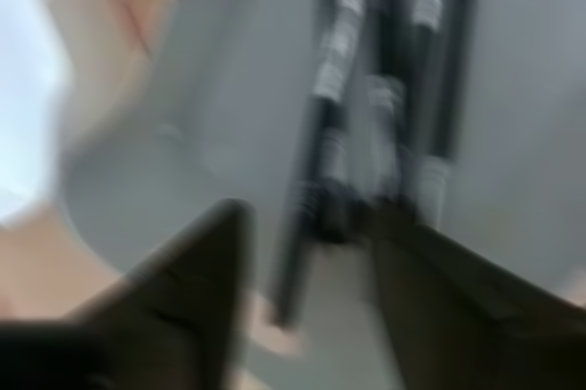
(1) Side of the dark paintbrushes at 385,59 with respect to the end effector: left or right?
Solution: right
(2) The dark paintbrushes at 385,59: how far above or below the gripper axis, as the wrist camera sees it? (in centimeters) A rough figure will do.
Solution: up by 2 cm
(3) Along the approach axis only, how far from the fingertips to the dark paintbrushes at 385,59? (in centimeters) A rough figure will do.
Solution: roughly 9 cm
